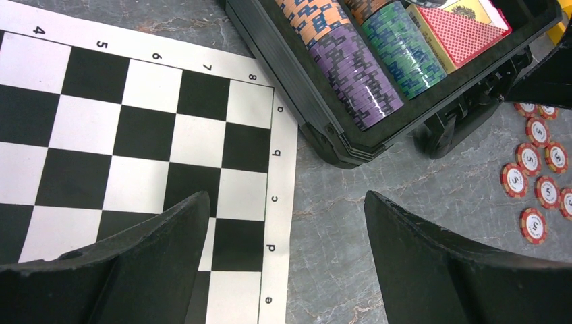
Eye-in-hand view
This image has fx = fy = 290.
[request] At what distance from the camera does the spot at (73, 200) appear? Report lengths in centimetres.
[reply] 18.5
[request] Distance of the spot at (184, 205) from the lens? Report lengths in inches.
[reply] 4.8
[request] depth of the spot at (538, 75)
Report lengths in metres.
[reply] 0.297
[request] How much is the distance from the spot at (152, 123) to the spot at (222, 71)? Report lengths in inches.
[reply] 2.7
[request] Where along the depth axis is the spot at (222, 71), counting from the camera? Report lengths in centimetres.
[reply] 23.5
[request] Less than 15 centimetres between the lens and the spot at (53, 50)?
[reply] no
